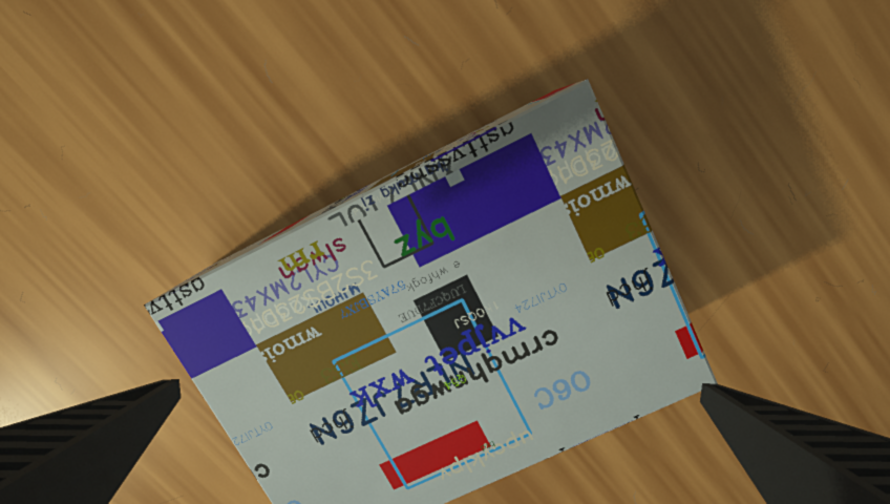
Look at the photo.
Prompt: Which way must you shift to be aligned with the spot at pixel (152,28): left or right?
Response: left

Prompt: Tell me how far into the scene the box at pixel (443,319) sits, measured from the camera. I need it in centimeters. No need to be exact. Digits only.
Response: 16

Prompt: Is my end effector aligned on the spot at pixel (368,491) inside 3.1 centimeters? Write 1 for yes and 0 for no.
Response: 0

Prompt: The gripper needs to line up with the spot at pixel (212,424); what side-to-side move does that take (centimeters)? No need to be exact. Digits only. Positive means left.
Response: +9

